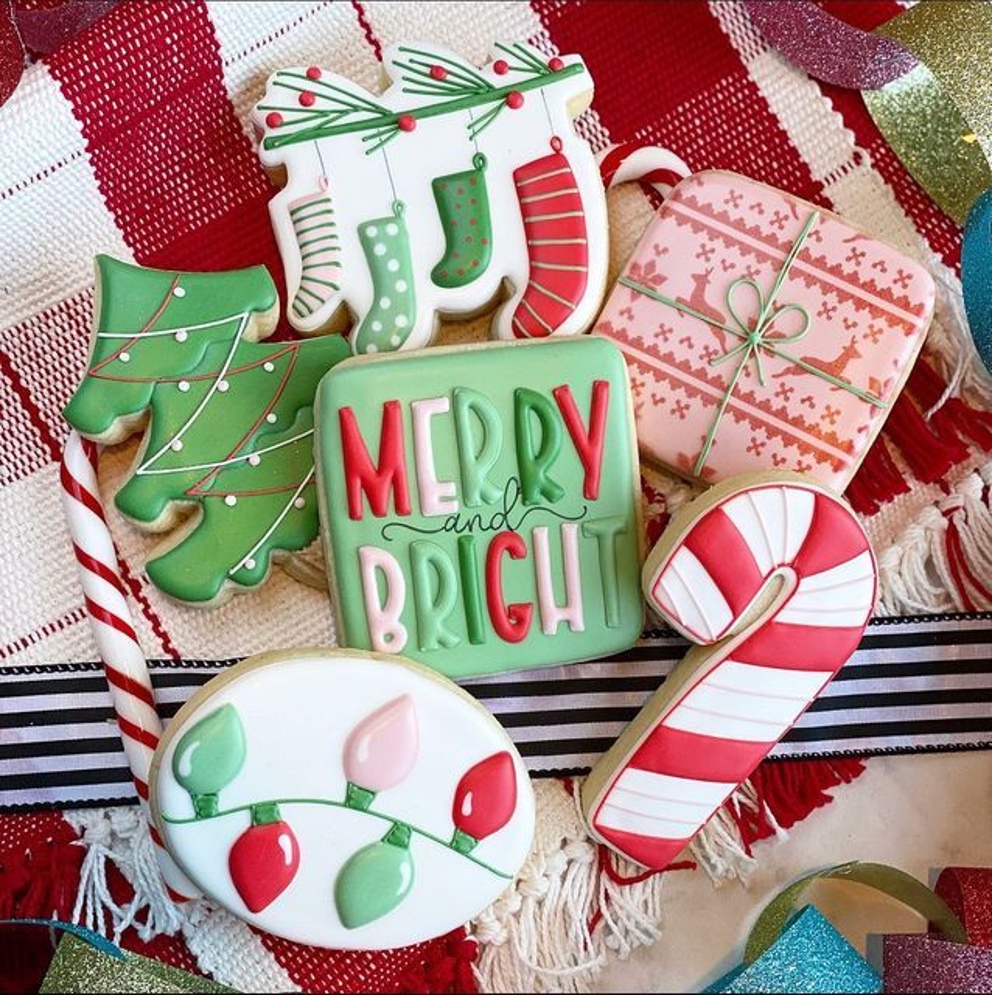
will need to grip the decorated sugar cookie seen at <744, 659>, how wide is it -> 5.0 centimeters.
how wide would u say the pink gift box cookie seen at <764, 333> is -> 7.6 centimeters.
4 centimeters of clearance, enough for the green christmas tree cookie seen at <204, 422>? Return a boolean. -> False
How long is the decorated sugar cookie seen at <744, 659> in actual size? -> 10.3 centimeters.
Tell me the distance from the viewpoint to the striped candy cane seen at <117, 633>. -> 46.7 centimeters.
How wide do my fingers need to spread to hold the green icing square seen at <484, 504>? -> 8.5 centimeters.
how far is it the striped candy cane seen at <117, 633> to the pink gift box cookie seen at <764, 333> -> 18.2 centimeters.
